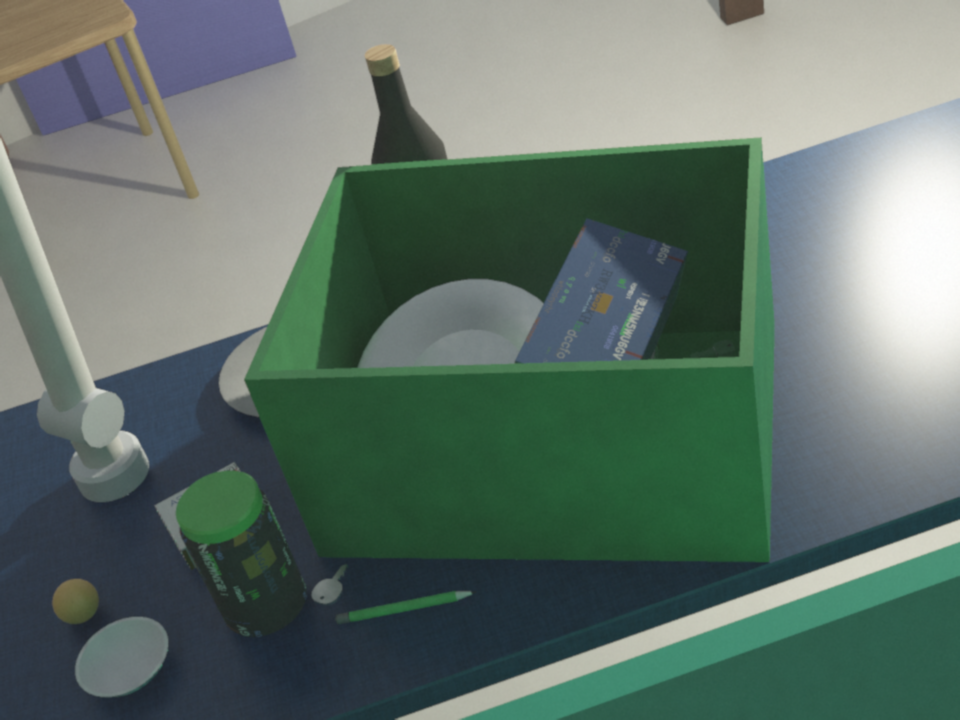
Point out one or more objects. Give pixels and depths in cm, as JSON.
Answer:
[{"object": "jar", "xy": [241, 553], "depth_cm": 107.8}, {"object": "ball", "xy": [75, 601], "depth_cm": 117.8}]

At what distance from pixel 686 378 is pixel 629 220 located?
1.007 feet

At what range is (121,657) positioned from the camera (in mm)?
1158

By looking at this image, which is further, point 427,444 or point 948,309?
point 948,309

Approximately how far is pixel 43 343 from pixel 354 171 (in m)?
0.33

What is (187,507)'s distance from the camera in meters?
1.09

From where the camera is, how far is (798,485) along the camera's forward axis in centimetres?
115.9

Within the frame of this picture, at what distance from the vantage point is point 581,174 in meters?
1.23

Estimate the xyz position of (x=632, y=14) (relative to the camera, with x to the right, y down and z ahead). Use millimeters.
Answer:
(386, -874, 3367)

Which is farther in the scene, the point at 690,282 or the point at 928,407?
the point at 690,282

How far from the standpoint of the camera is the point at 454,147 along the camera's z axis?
3057 mm

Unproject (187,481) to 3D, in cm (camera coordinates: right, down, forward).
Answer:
(-28.9, 12.0, 131.7)

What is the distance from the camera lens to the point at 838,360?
1265mm

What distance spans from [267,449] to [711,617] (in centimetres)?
87.3

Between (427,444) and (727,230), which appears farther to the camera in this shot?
(727,230)

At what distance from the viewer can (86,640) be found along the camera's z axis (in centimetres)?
118.7

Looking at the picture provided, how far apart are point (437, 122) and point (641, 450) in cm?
222.0

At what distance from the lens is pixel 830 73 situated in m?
2.98
